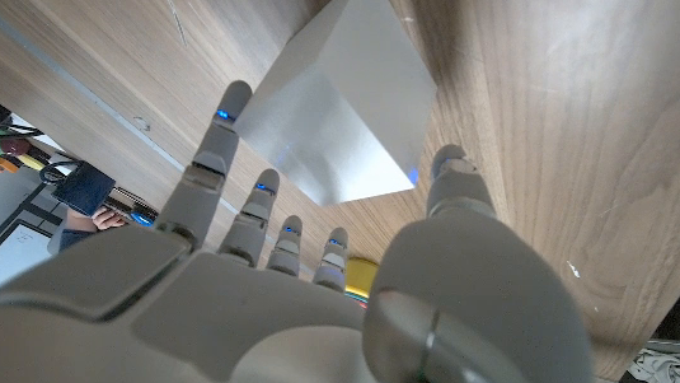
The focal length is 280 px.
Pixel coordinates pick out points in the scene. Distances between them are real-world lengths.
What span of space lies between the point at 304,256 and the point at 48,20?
0.384m

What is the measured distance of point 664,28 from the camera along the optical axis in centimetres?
11.2

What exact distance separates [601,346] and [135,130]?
0.620 meters

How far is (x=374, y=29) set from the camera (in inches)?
4.71

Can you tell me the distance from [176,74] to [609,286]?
404 millimetres

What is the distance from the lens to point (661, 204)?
0.557ft

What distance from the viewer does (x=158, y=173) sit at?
1.358 ft

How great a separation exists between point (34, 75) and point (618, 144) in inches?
20.33

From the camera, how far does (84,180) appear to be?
0.610m

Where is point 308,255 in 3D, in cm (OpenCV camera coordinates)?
(-5.4, 10.0, 47.0)

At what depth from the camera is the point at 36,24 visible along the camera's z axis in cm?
23.8

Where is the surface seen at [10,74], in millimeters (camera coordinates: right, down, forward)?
(-385, -126, 327)

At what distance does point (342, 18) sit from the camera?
0.346 ft

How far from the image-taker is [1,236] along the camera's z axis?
52.29 inches

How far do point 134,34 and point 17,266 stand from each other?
6.319 feet

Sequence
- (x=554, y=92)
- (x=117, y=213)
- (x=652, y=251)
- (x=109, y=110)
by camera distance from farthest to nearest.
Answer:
1. (x=117, y=213)
2. (x=109, y=110)
3. (x=652, y=251)
4. (x=554, y=92)

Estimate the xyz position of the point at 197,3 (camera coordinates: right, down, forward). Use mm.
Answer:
(-85, -103, 171)

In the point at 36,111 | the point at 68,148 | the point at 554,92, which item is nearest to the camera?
the point at 554,92

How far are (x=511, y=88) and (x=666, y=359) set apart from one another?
173.6 centimetres

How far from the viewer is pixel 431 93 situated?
0.147 meters

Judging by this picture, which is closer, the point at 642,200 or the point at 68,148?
the point at 642,200

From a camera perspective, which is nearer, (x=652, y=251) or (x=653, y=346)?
(x=652, y=251)
